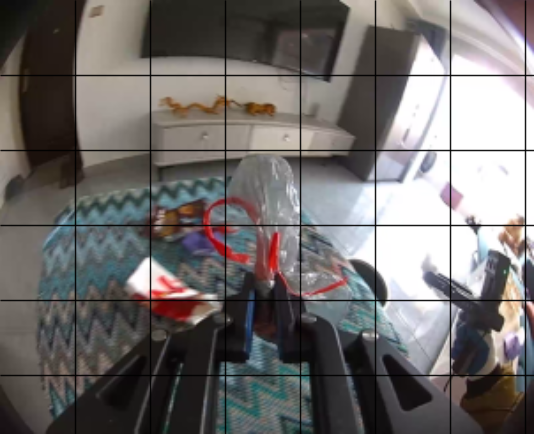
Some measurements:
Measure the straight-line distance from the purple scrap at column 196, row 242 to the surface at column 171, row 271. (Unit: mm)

65

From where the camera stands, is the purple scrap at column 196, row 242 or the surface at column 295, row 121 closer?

purple scrap at column 196, row 242

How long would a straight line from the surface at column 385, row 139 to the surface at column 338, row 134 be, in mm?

473

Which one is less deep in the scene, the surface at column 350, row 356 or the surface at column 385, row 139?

surface at column 350, row 356

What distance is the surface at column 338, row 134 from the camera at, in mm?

1717

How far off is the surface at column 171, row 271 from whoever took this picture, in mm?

303

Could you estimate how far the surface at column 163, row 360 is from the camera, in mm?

52

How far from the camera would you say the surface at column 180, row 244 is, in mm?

344

